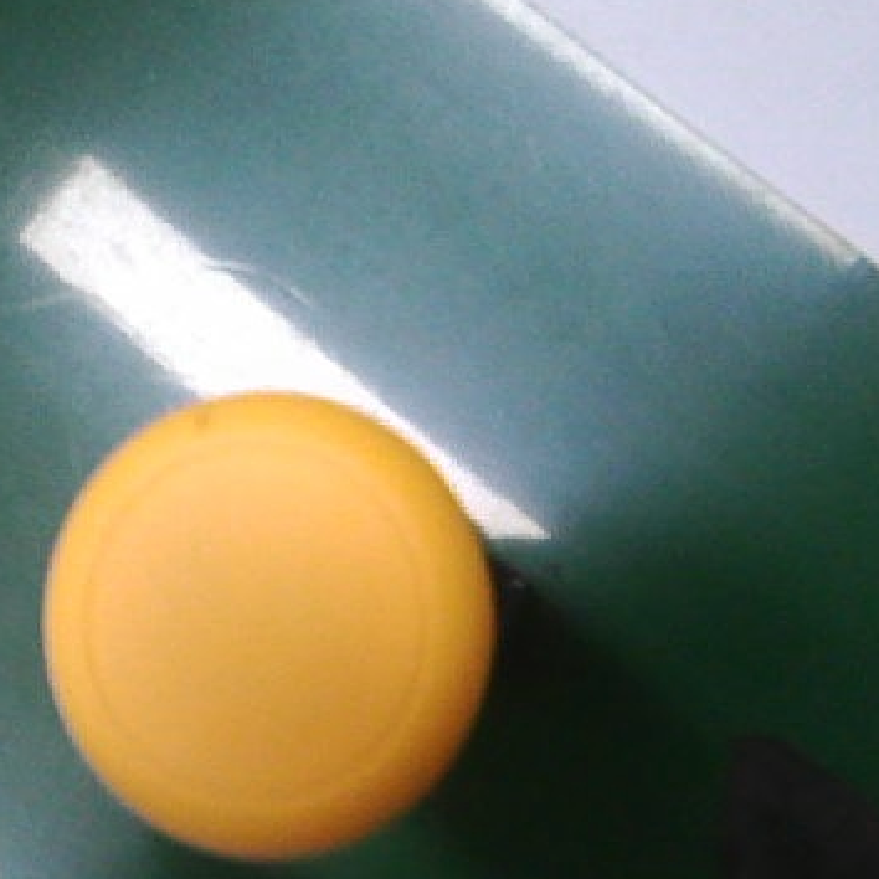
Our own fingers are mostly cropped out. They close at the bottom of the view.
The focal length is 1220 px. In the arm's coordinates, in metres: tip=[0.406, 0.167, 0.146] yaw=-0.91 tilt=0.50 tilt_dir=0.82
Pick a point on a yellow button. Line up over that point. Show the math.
Yellow button: pixel (269, 619)
Where the gripper would land: (374, 850)
Gap right in the image ≈ -0.006 m
Gap up in the image ≈ 0.021 m
Image right, in the arm's axes = (cos(yaw), sin(yaw)) = (cos(-0.91), sin(-0.91)) = (0.614, -0.790)
Image up, in the arm's axes = (-sin(yaw), cos(yaw)) = (0.790, 0.614)
Move = gap right × image right + gap up × image up = -0.006 × (0.614, -0.790) + 0.021 × (0.790, 0.614) = (0.013, 0.018) m
Goal = tip + move = (0.406, 0.167) + (0.013, 0.018) = (0.419, 0.185) m
Length of the move = √(0.013² + 0.018²) = 0.022 m
Lined up already (within 0.02 m)? 0.022 ≥ 0.02, so no
